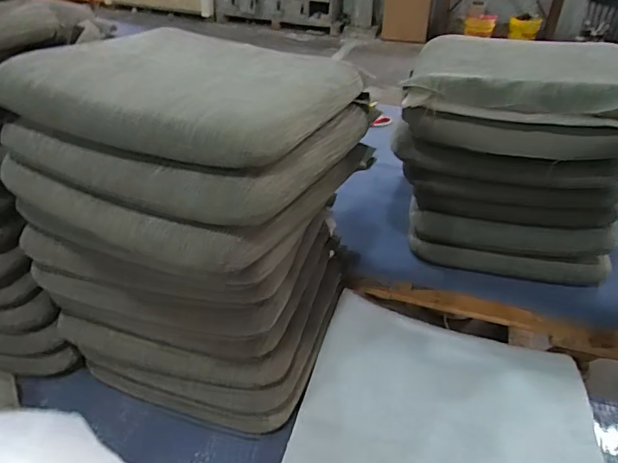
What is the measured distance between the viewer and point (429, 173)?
1.033 metres

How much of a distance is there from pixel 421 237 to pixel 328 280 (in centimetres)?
23.4

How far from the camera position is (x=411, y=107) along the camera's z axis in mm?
879

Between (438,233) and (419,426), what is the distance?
16.21 inches

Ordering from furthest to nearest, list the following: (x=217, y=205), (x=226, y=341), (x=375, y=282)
(x=375, y=282) → (x=226, y=341) → (x=217, y=205)

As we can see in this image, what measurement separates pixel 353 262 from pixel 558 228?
1.465 ft

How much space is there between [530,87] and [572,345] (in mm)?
611

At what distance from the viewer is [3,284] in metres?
0.860

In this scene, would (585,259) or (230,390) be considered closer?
(230,390)

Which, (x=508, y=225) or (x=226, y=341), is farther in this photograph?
(x=508, y=225)

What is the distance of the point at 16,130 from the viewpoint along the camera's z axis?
2.212 feet

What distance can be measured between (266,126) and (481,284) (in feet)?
2.485

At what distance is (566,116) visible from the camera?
2.660 ft

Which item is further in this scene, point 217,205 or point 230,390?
point 230,390

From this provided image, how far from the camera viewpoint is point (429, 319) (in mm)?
2057

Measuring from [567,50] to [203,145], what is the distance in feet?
2.739

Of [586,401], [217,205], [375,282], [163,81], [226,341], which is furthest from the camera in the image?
[375,282]

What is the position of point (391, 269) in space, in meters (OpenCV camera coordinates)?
(0.197, 0.089, 1.150)

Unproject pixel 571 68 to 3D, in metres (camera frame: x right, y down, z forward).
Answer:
(0.485, -0.301, 0.888)

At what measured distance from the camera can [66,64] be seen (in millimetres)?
667

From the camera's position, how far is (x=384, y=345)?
3.360ft

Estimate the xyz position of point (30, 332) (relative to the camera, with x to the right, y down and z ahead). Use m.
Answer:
(-0.530, 0.192, 0.940)

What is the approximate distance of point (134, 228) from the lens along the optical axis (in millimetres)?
619
